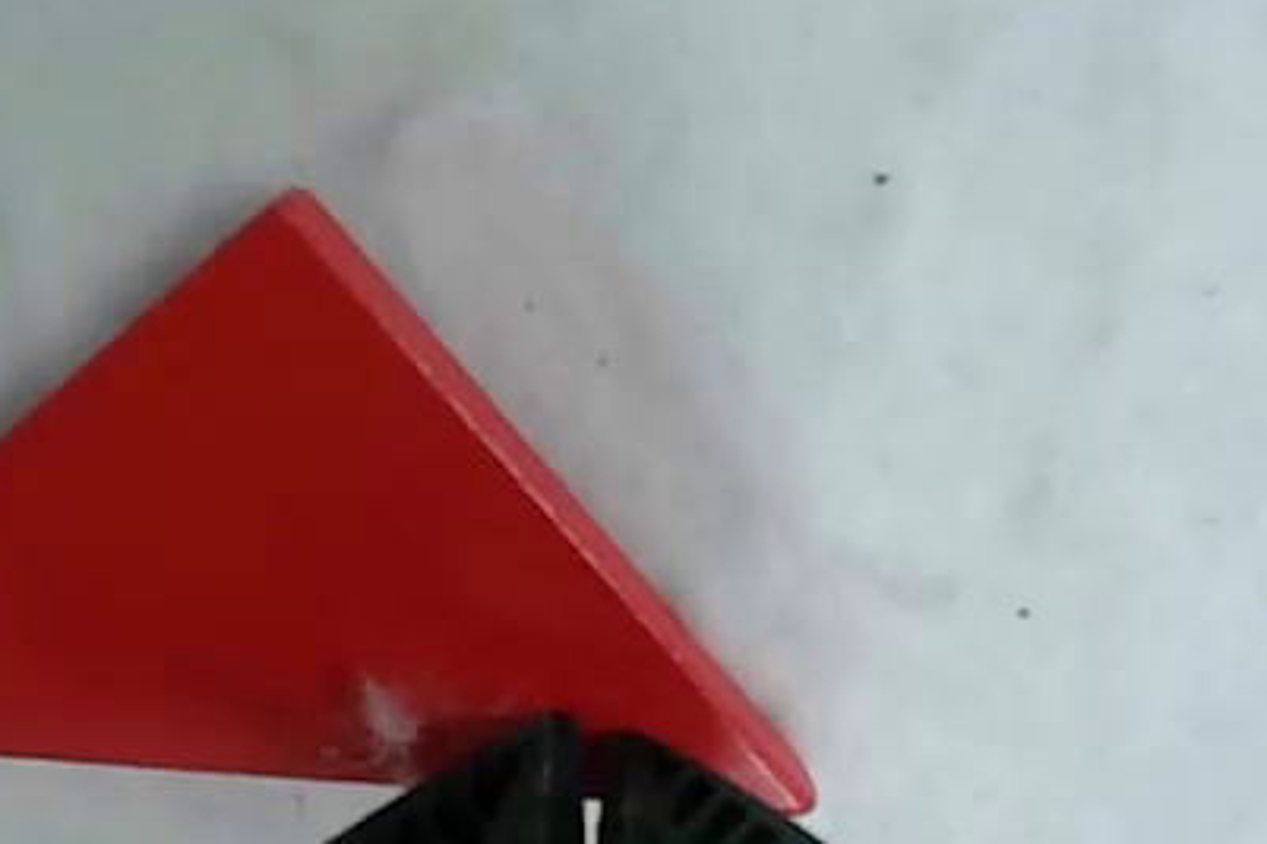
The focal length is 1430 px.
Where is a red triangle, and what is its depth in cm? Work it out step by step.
Pixel: (210, 529)
Edges: (251, 773), (292, 193)
Apparent span = sqrt((292 - 251)^2 + (773 - 193)^2) = 581 px
Real span: about 4.9 cm
Depth = focal length * real span / apparent span = 1430 * 4.9 / 581 = 12.1 cm
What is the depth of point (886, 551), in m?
0.126
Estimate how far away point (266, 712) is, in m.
0.120
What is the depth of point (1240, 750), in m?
0.133
